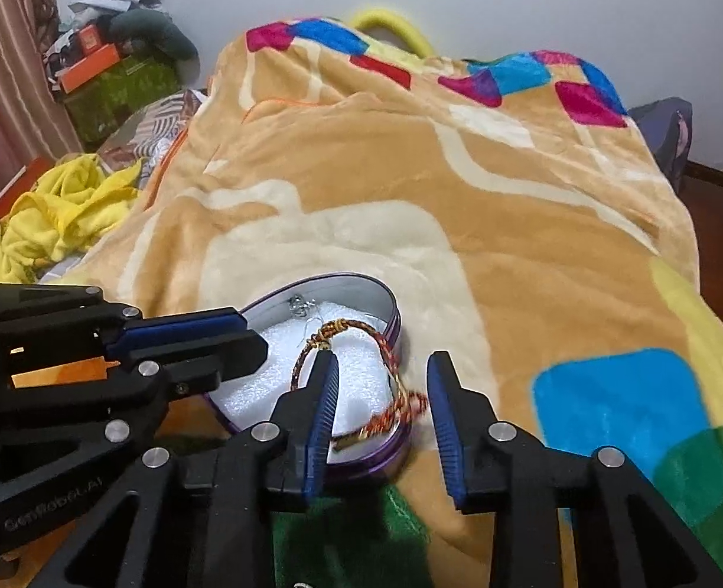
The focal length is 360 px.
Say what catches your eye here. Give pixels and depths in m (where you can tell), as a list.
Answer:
- purple heart-shaped tin (389, 317): 0.162 m
- orange fleece blanket (507, 190): 0.237 m
- red-and-gold braided bracelet (383, 350)

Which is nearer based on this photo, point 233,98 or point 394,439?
point 394,439

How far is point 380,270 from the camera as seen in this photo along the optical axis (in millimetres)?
219

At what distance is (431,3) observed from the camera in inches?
38.30

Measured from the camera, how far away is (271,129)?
321 millimetres

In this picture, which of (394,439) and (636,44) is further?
(636,44)

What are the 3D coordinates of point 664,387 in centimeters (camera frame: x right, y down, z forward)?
(15.5, 5.2, 13.6)

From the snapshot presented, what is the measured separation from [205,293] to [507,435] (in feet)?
0.656

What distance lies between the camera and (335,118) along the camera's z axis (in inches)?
11.37

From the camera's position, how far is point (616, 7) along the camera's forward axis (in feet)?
2.373

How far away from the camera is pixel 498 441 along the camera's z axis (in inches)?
2.88

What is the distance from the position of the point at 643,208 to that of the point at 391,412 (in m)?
0.401

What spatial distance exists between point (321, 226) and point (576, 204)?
18.8cm

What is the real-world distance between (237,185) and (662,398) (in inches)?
12.96

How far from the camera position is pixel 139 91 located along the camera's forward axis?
3.996 ft

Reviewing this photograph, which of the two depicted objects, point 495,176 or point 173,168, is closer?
point 495,176

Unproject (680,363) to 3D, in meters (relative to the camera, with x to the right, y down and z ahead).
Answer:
(0.174, 0.042, 0.141)

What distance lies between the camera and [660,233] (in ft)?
1.003
